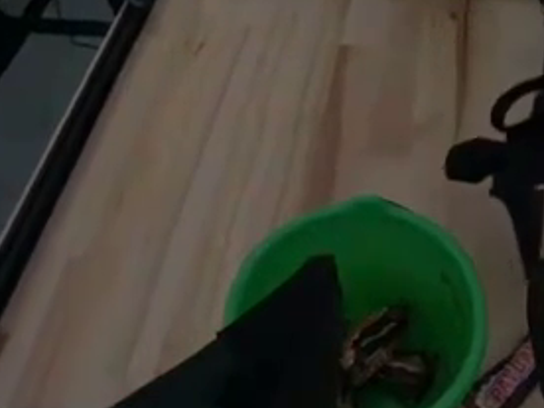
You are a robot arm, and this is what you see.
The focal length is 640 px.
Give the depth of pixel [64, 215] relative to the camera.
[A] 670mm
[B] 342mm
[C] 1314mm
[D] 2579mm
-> A
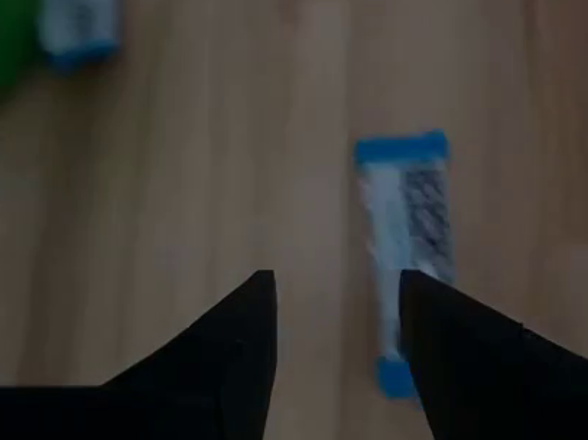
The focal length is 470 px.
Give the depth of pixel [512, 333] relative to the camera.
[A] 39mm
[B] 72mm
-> B
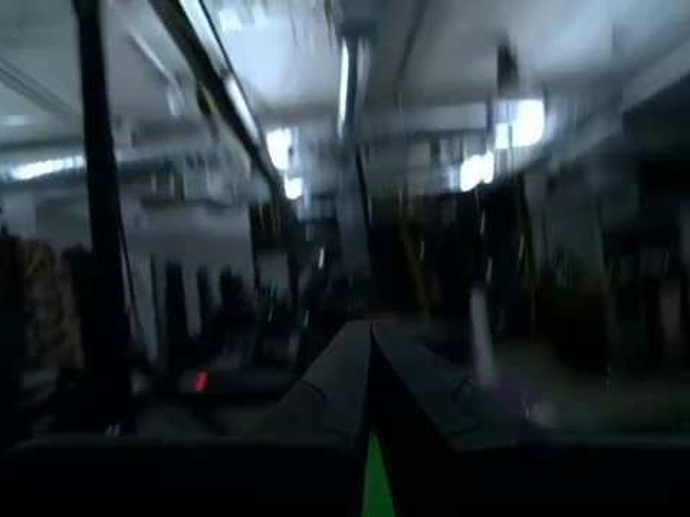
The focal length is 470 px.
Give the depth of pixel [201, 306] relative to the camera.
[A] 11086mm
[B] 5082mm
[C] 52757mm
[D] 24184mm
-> B
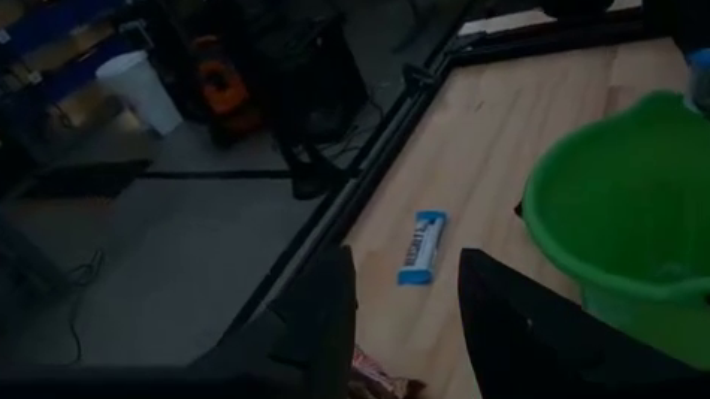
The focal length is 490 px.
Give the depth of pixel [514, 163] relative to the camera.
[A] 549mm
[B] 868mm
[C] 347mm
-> A
